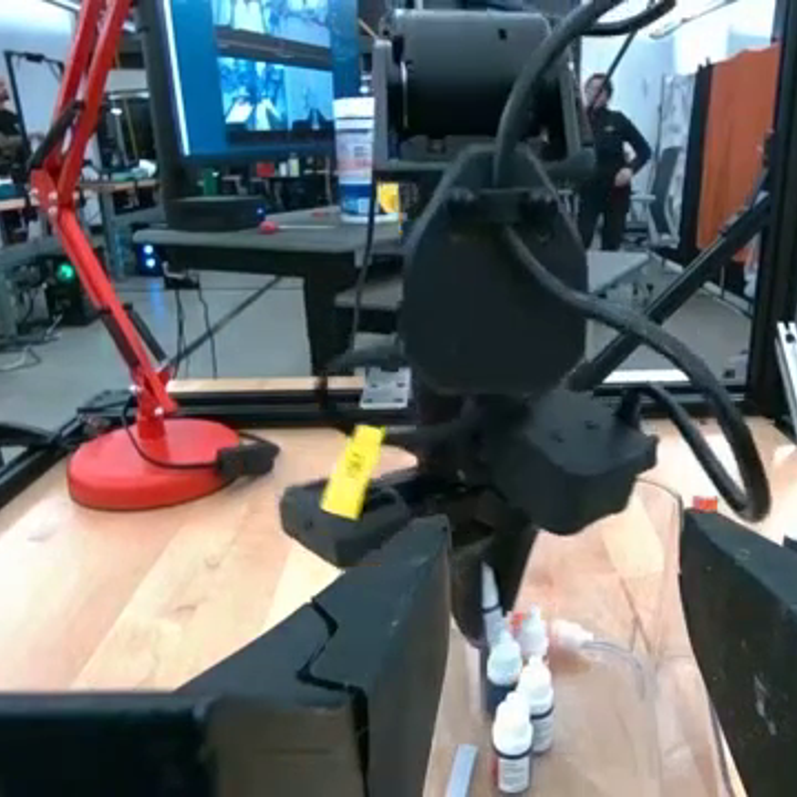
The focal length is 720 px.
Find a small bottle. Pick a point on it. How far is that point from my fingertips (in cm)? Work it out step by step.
Where the fingertips would meet: at (559, 531), depth ~ 11.0 cm
Small bottle: at (503, 660), depth ~ 35.3 cm
Ahead = object depth - fingertip depth = 35.3 - 11.0 = 24.3 cm
Right of the fingertips ~ -0.5 cm
Down from the fingertips ~ 10.6 cm
Distance = sqrt(ahead**2 + right**2 + down**2) = sqrt(24.3**2 + (-0.5)**2 + 10.6**2) = 26.5 cm
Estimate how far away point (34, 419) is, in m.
2.909
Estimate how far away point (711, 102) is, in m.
3.980
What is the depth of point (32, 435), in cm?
65.5
